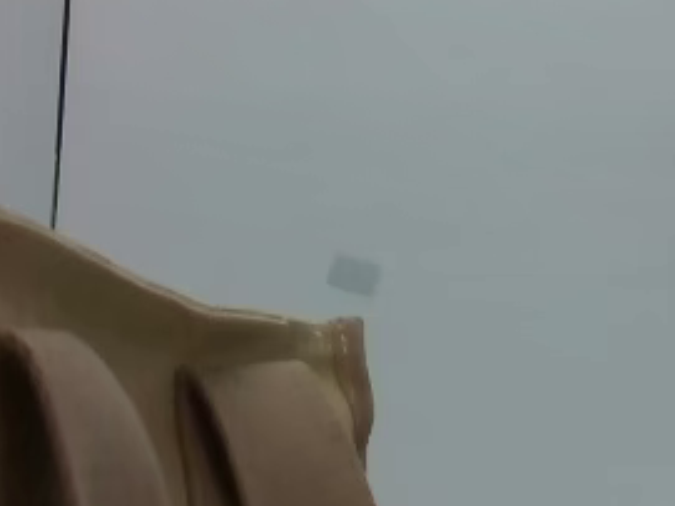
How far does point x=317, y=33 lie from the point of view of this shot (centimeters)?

92.7 cm

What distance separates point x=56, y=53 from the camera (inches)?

38.1 in

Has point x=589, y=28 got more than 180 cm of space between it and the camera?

No

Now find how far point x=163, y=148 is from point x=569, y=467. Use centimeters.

31.8 cm

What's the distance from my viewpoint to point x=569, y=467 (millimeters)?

849 mm

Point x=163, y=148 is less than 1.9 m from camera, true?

Yes

